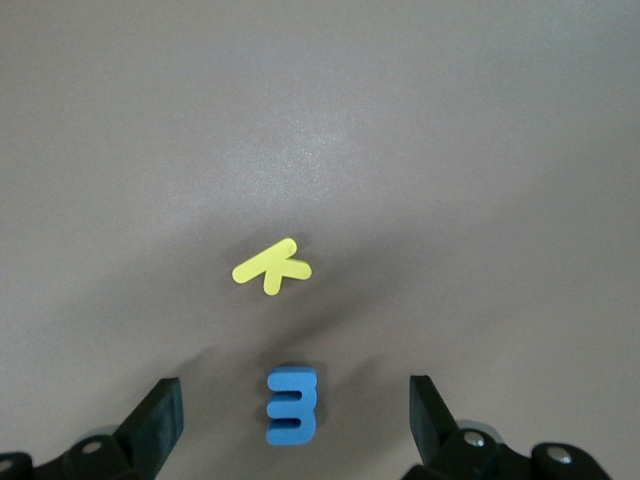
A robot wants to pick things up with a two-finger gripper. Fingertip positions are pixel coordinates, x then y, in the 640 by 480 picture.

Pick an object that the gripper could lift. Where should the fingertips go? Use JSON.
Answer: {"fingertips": [[245, 405], [335, 403]]}

